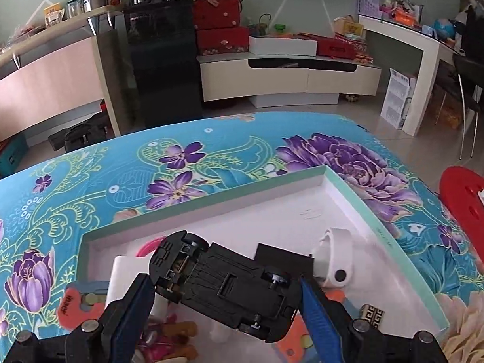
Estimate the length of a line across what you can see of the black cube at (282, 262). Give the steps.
Real size ≈ 5.0 cm
Edges: (254, 255), (313, 271)
Apparent size = √((313 - 254)² + (271 - 255)²) = 61 px
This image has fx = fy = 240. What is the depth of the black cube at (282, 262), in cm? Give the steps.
Distance from the camera = focal length × real size / apparent size = 240 × 5.0 / 61 = 19.7 cm
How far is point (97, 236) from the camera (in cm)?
23.0
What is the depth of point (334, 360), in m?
0.065
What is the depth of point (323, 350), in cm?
7.5
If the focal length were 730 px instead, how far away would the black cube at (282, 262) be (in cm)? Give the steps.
Distance from the camera = focal length × real size / apparent size = 730 × 5.0 / 61 = 59.8 cm
